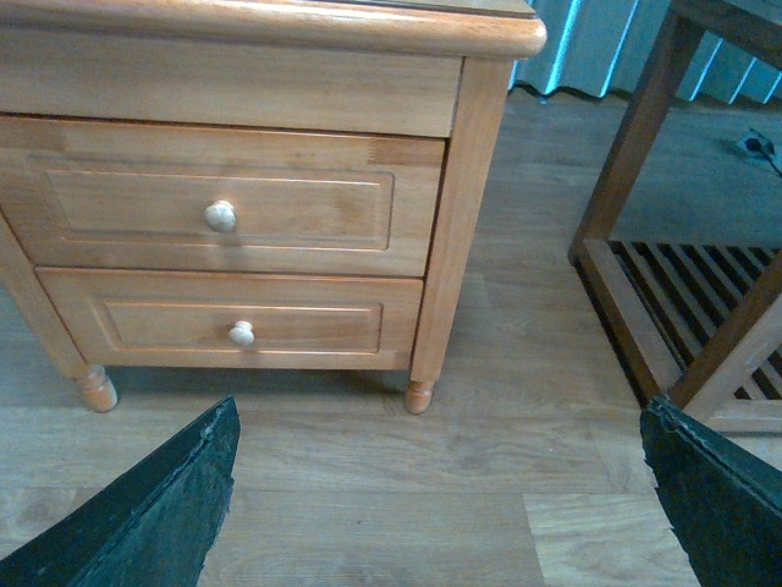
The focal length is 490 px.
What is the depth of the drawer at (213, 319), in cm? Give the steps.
Physical size ~ 36.7 cm
Edges: (61, 315), (414, 326)
Apparent size = sqrt((414 - 61)**2 + (326 - 315)**2) = 353 px
Depth = focal length * physical size / apparent size = 490 * 36.7 / 353 = 50.9 cm
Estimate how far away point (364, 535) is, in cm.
54.7
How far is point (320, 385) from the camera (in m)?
0.69
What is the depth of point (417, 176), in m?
0.41
